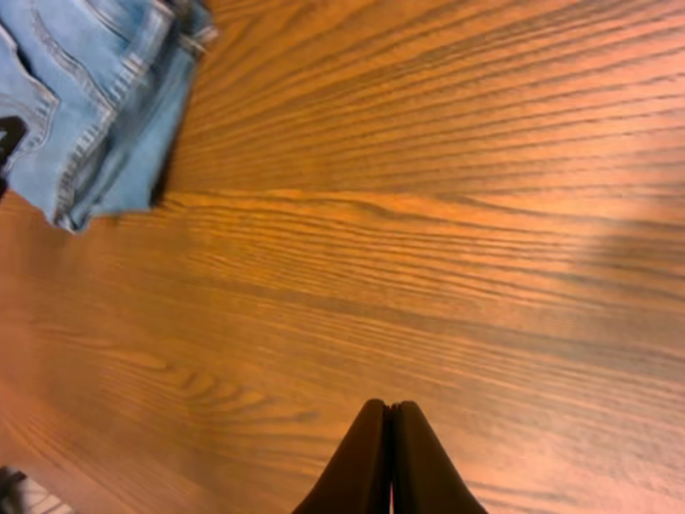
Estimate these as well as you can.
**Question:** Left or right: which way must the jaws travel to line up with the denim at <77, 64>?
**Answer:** left

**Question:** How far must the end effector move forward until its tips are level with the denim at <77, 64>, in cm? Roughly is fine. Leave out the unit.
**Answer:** 33

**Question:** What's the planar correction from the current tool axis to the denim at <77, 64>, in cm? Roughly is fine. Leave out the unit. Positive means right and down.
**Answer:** (-25, -6)

